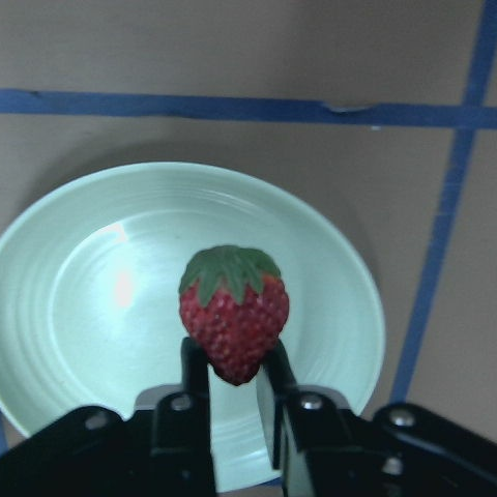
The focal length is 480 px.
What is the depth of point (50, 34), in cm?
19.8
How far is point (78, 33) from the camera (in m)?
0.197
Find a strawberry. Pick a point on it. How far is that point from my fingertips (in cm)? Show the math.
Where the fingertips would meet: pixel (233, 364), depth ≈ 15.9 cm
Strawberry: pixel (233, 295), depth ≈ 13.3 cm
Ahead = object depth - fingertip depth = 13.3 - 15.9 = -2.6 cm
Right of the fingertips ≈ -0.2 cm
Down from the fingertips ≈ -2.5 cm
Straight-line distance = sqrt(ahead^2 + right^2 + down^2) = sqrt((-2.6)^2 + (-0.2)^2 + (-2.5)^2) = 3.6 cm
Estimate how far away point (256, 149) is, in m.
0.217
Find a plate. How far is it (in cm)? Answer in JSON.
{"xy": [77, 323], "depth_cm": 25.0}
